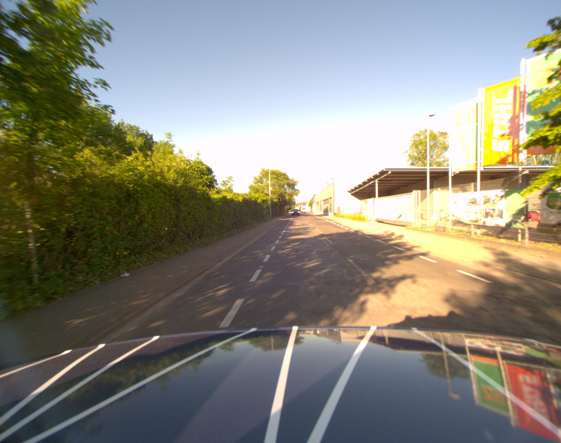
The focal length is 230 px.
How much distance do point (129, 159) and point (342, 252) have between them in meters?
7.84

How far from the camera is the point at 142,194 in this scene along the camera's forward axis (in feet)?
21.7

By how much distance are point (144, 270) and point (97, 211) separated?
6.71 feet

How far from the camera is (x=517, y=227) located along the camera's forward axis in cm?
795

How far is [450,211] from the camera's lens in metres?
11.8

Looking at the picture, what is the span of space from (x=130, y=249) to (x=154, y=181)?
1987mm

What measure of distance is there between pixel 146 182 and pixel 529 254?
12.2m

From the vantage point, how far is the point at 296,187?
4727 cm

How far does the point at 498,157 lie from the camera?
948cm

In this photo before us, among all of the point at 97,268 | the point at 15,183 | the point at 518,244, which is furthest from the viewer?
the point at 518,244

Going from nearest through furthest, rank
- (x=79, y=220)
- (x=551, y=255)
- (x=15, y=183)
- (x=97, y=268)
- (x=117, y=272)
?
(x=15, y=183) < (x=79, y=220) < (x=97, y=268) < (x=117, y=272) < (x=551, y=255)

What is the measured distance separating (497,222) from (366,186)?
25.0 metres

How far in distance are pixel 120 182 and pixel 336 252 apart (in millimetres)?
7222

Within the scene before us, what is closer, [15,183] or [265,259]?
[15,183]

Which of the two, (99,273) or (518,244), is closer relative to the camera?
(99,273)

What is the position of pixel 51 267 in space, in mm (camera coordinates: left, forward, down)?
(4250, 4687, 841)

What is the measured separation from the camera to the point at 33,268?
4379mm

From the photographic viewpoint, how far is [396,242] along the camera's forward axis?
12188 mm

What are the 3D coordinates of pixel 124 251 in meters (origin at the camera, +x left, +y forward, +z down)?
(3.92, 6.22, 0.76)

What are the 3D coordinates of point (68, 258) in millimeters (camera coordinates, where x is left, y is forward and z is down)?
(4235, 5006, 738)

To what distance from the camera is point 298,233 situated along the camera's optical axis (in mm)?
16428

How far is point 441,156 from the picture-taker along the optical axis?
2811 inches

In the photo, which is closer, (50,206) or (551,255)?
(50,206)
